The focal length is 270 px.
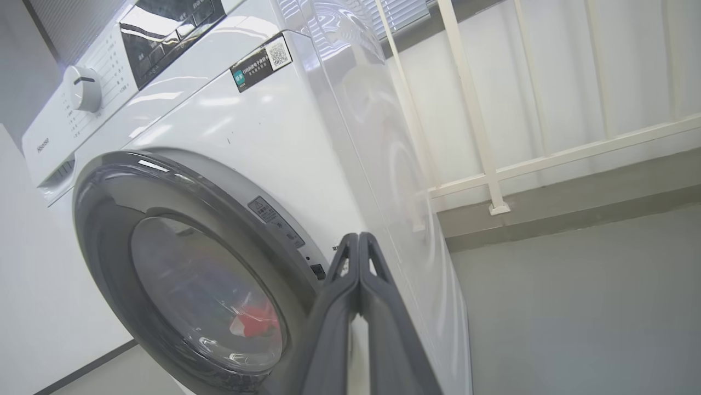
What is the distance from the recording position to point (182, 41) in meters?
0.271

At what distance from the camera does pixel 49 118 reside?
403 mm

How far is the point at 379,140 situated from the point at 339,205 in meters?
0.146

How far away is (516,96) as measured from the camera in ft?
2.957

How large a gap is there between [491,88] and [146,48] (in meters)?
0.972

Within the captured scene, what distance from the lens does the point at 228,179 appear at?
11.06 inches

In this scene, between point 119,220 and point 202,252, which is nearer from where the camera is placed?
point 119,220

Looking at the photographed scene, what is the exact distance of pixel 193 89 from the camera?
0.910 ft

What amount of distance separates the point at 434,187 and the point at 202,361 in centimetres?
87.8

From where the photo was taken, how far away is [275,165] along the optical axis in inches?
10.60

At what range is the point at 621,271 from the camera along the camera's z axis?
0.650 m

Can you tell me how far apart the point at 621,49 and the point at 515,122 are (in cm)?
35.7

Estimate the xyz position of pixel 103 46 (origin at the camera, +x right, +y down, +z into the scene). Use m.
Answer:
(-0.311, -0.191, 0.325)

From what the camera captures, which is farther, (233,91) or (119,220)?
(119,220)

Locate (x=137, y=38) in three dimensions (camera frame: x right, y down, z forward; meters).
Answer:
(-0.243, -0.182, 0.298)

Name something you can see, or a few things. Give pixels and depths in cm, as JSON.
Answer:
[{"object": "white railing", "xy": [482, 137], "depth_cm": 89.8}]

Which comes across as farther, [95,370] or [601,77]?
[95,370]

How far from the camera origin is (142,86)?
1.012ft
